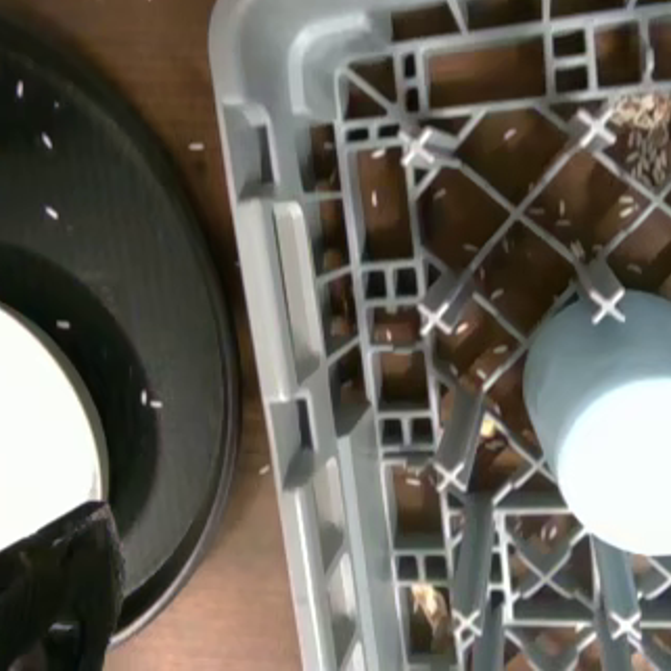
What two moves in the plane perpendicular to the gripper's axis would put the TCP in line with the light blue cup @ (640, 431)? It's 0.067m to the right and 0.045m down.
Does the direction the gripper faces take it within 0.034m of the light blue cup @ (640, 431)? Nope
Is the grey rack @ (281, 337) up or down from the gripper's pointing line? It's down.
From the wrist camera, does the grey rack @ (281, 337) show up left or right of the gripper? Going by the photo, left.
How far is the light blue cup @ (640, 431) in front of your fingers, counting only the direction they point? 0.087m more.
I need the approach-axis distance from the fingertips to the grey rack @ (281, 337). About 0.125m along the axis.
